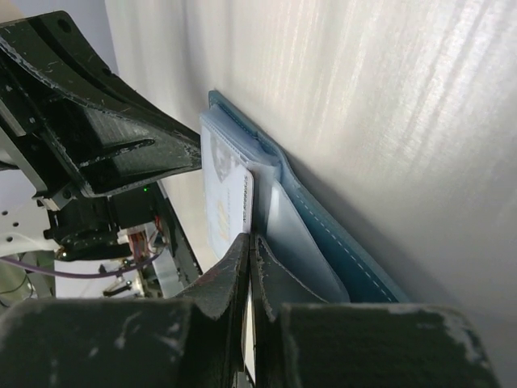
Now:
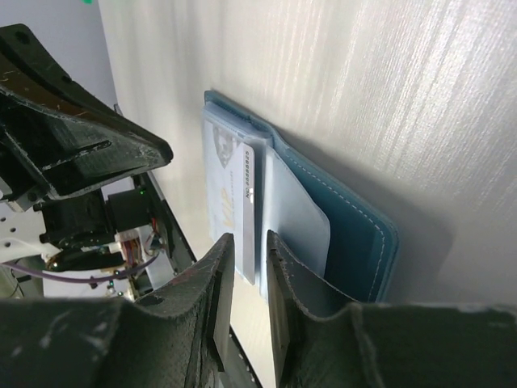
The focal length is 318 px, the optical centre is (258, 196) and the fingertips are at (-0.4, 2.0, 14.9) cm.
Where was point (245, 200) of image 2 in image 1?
[243, 223]
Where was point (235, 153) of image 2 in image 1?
[233, 172]
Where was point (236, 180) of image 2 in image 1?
[233, 199]
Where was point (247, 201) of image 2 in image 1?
[244, 225]
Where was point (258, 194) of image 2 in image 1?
[255, 223]
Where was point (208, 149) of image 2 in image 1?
[205, 156]
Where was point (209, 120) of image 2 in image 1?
[207, 128]
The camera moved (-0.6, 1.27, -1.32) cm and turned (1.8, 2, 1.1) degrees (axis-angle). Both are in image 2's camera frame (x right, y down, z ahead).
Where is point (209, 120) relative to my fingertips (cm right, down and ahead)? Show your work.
Match in image 1: (207, 128)
Lens distortion: small
Corrected for the turn = (207, 128) rotated by (-1.8, -2, -1.1) degrees = (195, 139)
Parallax in y = 139 - 120 = 19 px
Pixels from centre = 139 - 196 = -57 px
Depth = (focal length · move down - pixels from centre · move ahead) / parallax = (318 · 1.27 - (-57) · (-1.32)) / 19 = (403.86 - 75.24) / 19 = 328.62 / 19 = 17.3 cm
Right of the camera = (x - centre x) · depth / focal length = (209 - 258) · 17.3 / 318 = -2.7 cm
Down from the camera = (y - centre y) · depth / focal length = (120 - 196) · 17.3 / 318 = -4.1 cm
From the fingertips = (right, down, depth) - fingertips = (-2.7, -4.1, 17.3) - (-0.4, 2.0, 14.9) = (-2.3, -6.1, 2.4) cm
Is that point where the fingertips would close? no
